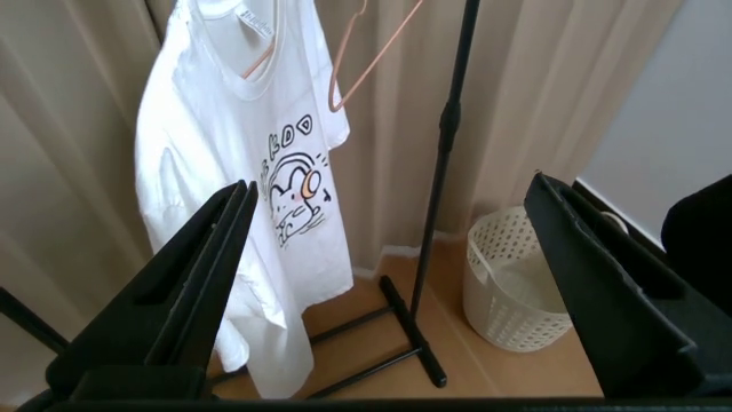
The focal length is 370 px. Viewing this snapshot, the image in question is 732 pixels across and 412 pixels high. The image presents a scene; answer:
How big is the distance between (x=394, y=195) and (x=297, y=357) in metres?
0.616

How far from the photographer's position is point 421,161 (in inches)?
43.94

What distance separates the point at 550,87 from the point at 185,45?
109.8 centimetres

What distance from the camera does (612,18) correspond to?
1029mm

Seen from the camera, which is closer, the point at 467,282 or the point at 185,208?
the point at 185,208

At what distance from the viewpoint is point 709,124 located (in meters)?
1.126

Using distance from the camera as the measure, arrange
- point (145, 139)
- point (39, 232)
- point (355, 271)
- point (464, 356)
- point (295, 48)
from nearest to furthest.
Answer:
point (145, 139), point (295, 48), point (39, 232), point (464, 356), point (355, 271)

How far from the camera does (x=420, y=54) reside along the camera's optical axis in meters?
0.866

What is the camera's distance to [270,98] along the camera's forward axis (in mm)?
497

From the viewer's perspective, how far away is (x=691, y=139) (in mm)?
1179

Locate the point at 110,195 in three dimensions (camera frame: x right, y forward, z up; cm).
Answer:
(-49.8, 73.1, 2.1)

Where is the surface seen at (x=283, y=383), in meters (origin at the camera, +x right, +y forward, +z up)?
(-0.156, 0.720, -0.344)

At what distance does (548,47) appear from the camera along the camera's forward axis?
3.282 feet

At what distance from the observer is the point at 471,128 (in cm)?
110.9

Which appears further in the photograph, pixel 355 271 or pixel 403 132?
pixel 355 271

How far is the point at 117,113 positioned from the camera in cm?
68.0

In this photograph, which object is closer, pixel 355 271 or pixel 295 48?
pixel 295 48

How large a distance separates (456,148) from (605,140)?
0.725m

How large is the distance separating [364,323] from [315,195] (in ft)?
2.313

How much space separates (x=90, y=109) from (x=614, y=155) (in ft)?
5.389

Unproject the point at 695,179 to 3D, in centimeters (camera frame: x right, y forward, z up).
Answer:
(107.6, 120.2, 8.6)

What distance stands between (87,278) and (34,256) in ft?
0.423

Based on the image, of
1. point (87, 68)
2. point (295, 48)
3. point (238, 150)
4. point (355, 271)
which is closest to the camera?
point (238, 150)
